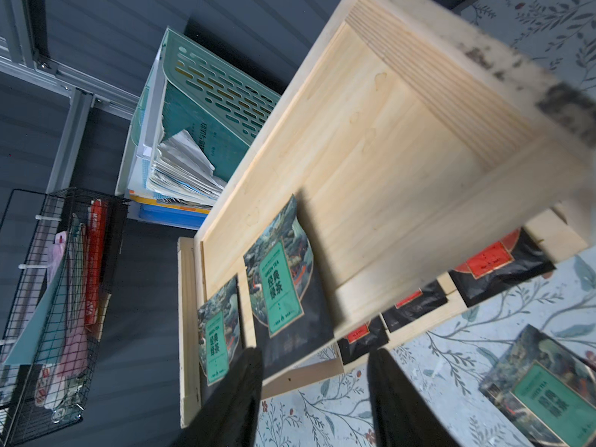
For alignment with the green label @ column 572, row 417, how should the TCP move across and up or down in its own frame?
It's 20.6cm to the right and 13.9cm down in the gripper's frame.
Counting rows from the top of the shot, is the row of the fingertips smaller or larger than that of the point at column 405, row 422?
The row number is smaller for the fingertips.
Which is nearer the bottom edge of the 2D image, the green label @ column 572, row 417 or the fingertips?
The green label @ column 572, row 417 is closer to the bottom edge than the fingertips.
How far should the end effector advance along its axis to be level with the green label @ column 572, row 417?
Still 5.5cm.
